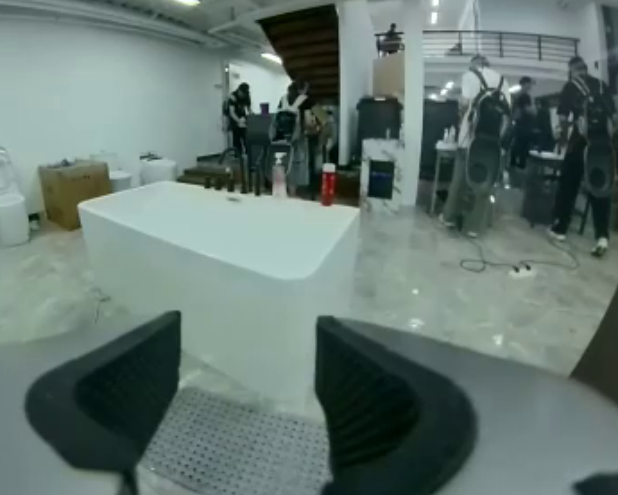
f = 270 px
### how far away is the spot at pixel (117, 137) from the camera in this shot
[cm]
It's 289.8cm away.

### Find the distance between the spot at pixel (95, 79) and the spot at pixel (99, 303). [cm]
Somewhere around 303.9cm.

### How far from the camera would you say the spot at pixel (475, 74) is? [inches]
The camera is 79.2in from the spot at pixel (475, 74).

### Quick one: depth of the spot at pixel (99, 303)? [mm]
About 1324mm from the camera.

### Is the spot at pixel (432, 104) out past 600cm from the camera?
nope

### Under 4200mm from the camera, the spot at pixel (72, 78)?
yep

